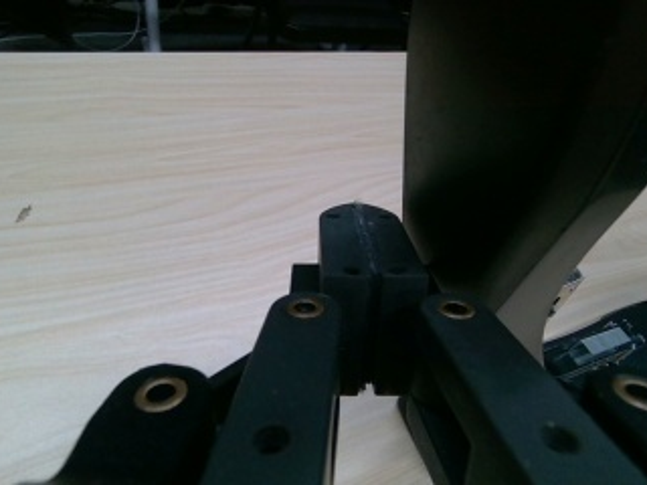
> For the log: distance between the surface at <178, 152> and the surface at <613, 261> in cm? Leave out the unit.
37.2
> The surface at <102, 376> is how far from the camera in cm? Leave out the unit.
22.5
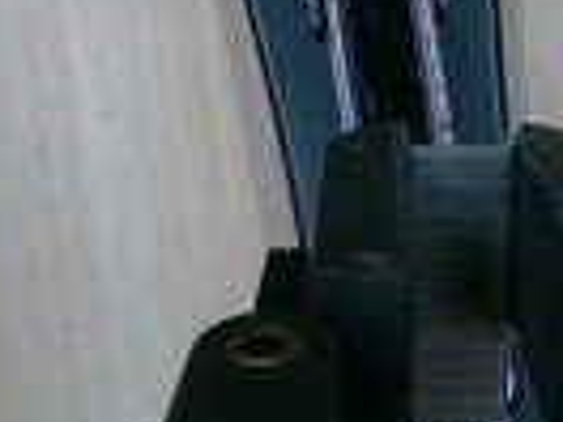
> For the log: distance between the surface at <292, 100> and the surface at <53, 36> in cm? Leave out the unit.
5.4
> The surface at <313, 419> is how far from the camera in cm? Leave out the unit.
6.4
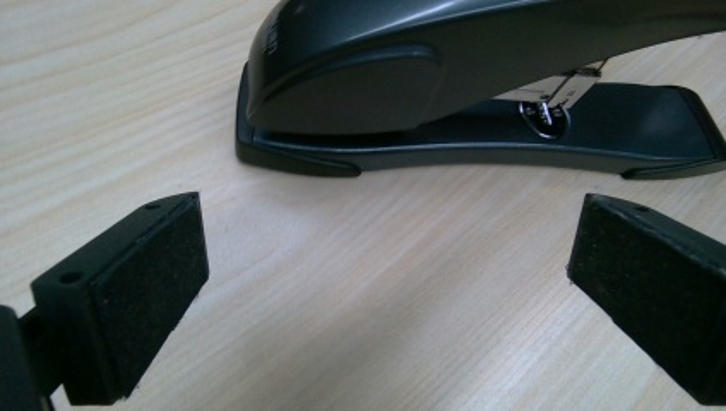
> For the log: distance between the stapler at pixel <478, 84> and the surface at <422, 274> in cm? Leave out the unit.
7.3
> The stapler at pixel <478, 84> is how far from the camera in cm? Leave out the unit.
13.0
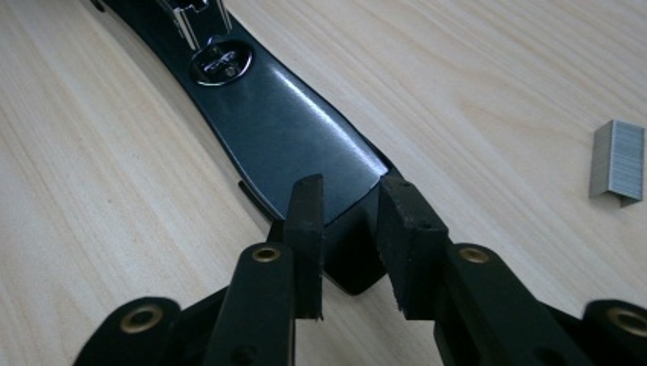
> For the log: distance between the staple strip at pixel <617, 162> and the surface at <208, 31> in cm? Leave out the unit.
16.6
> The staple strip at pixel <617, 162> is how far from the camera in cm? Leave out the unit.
13.0
